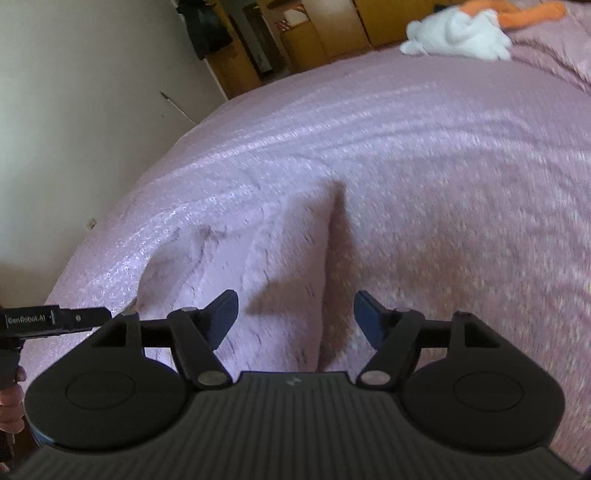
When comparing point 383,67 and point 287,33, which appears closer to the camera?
point 383,67

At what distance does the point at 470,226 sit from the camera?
22.5 cm

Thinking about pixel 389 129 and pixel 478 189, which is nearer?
pixel 478 189

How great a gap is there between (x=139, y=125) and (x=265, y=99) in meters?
1.39

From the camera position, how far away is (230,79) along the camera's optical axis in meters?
2.57

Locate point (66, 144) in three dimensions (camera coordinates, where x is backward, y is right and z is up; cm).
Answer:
(-122.5, -145.7, 55.1)

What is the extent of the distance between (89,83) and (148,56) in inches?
28.24

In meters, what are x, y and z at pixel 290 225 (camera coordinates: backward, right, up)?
(-0.249, -0.004, 0.004)

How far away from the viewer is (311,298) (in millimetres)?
198

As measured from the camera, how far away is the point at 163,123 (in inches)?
79.09

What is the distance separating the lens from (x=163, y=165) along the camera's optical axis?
2.874 ft

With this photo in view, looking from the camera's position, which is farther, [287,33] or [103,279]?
[287,33]

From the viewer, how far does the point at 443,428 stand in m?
0.04

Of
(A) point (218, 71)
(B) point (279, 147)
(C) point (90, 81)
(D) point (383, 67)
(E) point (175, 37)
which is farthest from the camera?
(A) point (218, 71)

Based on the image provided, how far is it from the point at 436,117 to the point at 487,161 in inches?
6.39

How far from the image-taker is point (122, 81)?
1605 mm

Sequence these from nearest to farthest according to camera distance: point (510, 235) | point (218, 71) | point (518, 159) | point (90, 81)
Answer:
1. point (510, 235)
2. point (518, 159)
3. point (90, 81)
4. point (218, 71)

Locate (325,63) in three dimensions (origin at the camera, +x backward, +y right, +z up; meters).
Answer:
(-2.233, 0.293, 1.575)

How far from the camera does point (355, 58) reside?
1141 mm

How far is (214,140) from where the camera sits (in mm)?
791

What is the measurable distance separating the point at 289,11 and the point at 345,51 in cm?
68.8

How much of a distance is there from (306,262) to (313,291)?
2.7 centimetres

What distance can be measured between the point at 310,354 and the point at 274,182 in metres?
0.31
